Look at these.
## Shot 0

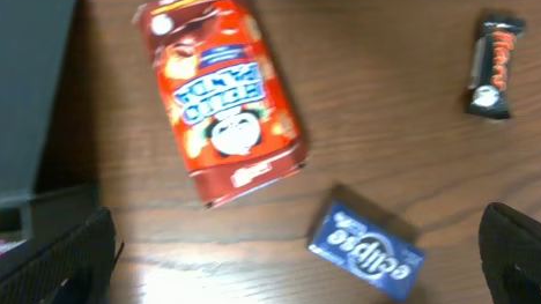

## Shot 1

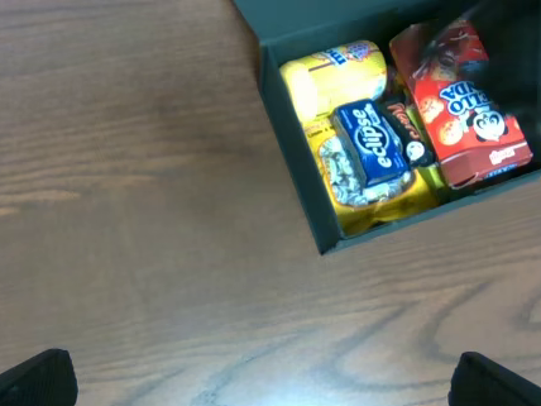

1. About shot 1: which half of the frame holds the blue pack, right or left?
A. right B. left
A.
